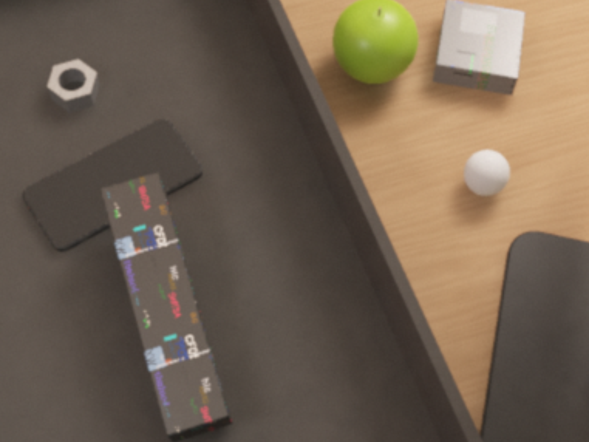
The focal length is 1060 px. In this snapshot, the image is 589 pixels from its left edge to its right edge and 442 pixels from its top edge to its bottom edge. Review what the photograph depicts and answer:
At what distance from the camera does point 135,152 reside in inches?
36.58

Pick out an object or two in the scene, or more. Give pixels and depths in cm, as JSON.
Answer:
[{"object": "nut", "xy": [68, 76], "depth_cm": 96.3}, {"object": "ball", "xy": [486, 173], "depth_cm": 89.9}, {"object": "phone", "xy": [121, 159], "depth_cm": 92.5}, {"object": "box", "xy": [166, 308], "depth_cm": 81.2}]

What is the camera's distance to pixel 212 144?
3.098 ft

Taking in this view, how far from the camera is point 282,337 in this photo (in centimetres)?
86.1

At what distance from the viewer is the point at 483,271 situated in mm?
896

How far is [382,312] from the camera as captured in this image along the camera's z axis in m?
0.873

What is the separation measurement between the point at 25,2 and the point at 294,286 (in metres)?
0.385

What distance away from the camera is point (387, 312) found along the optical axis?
86.3 centimetres

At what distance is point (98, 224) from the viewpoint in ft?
2.938

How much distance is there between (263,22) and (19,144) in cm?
24.4

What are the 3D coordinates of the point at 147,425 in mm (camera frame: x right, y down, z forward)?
(-113, 159, 825)

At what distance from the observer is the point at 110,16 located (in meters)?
1.007

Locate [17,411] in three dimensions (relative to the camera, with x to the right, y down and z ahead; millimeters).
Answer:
(-213, 147, 828)
